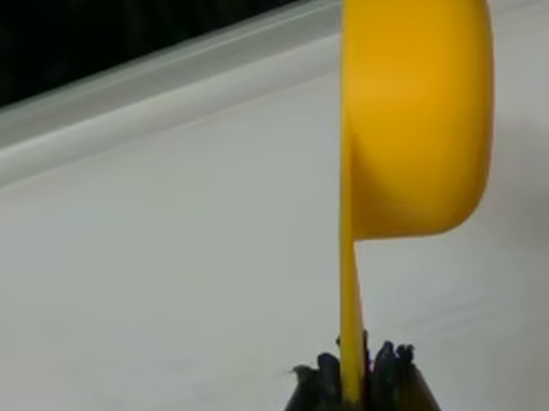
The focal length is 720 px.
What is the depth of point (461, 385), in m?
0.533
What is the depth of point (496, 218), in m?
0.457
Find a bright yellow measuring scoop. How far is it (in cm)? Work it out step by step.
Pixel: (414, 3)
Opposite edges: (343, 175), (485, 177)
Size in pixels = √((485 − 343)² + (177 − 175)²) = 142 px
Actual size ≈ 2.3 cm
Depth = focal length × actual size ÷ size in pixels = 720 × 2.3 ÷ 142 = 11.7 cm
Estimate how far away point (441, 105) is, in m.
0.108
